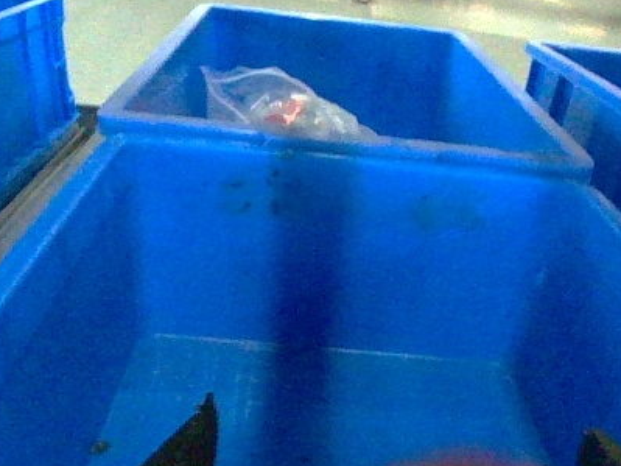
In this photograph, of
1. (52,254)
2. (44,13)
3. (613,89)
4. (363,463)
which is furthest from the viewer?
(44,13)

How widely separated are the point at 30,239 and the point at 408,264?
255mm

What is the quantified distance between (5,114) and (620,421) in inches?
25.48

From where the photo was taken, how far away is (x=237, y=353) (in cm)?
46.5

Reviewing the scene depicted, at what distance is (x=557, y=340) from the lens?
0.407 m

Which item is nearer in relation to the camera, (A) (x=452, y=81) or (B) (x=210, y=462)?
(B) (x=210, y=462)

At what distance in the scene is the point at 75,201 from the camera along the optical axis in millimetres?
326

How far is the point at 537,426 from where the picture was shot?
1.364 feet

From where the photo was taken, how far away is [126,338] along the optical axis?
0.430 meters

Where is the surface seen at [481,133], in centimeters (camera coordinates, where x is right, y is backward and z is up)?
(18.0, -67.2, 10.3)

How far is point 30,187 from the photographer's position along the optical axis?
0.685 meters

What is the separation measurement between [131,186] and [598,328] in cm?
30.4

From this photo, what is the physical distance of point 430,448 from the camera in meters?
0.406

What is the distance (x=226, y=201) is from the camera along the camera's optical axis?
1.396ft

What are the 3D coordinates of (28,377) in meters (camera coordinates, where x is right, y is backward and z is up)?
(-0.124, -0.268, -0.064)

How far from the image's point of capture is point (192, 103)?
2.167 feet

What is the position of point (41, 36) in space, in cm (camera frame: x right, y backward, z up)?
(-31.7, -75.9, 22.9)

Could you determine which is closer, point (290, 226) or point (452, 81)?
point (290, 226)

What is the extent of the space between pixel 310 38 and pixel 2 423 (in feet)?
2.282

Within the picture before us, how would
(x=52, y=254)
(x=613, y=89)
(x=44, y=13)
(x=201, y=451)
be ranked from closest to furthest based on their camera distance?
(x=201, y=451) < (x=52, y=254) < (x=613, y=89) < (x=44, y=13)

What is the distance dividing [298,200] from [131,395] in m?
0.175

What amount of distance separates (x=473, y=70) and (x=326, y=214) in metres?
0.405

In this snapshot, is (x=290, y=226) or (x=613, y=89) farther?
(x=613, y=89)
